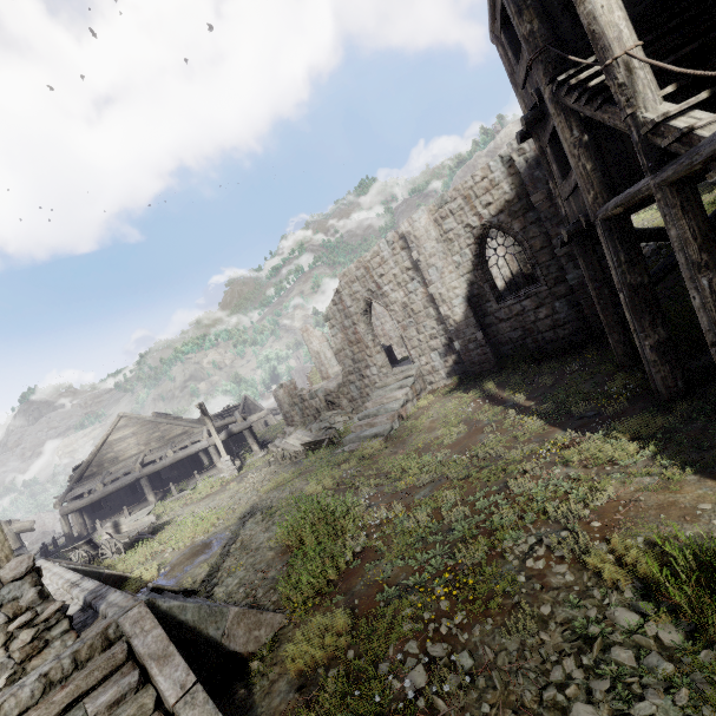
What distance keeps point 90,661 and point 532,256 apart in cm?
1535

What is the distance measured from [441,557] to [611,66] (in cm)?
733

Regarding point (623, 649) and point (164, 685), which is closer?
point (623, 649)

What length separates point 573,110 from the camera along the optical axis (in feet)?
23.7

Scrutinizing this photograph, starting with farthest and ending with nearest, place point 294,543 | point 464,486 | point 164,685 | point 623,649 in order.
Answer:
point 294,543 → point 464,486 → point 164,685 → point 623,649

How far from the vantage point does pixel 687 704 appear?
2.70 meters

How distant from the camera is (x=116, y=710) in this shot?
3.92 m

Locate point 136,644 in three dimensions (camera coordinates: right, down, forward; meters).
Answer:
(-2.54, 3.28, 4.26)

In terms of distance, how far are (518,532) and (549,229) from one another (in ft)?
37.0

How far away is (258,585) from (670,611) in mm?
6566

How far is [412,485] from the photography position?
8832 mm

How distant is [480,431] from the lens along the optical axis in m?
11.7

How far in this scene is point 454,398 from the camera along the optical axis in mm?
15418

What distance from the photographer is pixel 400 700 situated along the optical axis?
372cm

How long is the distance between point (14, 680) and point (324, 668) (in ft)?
11.4

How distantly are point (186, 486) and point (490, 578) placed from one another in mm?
24681

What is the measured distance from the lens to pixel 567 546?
15.5 feet

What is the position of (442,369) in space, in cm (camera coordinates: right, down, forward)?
(395, 56, 1765)

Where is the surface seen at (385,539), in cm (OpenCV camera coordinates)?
(49, 333, 690)

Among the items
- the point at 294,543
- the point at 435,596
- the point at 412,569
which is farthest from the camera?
the point at 294,543

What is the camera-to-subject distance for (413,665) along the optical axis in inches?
158

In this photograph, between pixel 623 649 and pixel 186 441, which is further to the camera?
pixel 186 441

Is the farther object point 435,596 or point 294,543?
point 294,543
